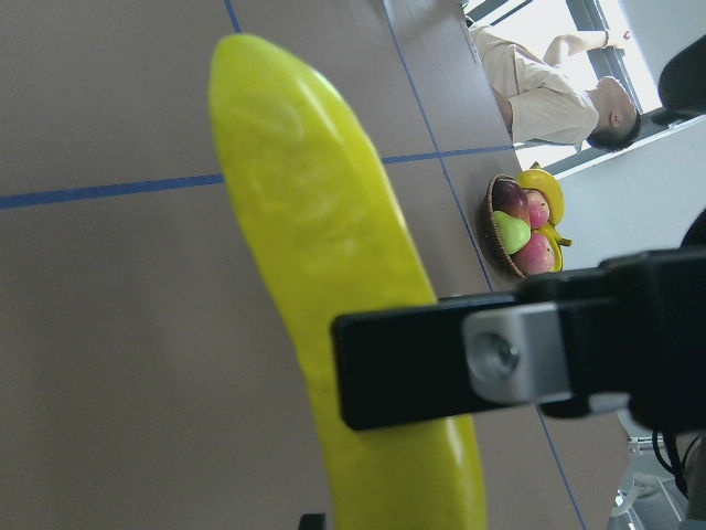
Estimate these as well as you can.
the green pear seen at (513, 231) est. width: 5.7 cm
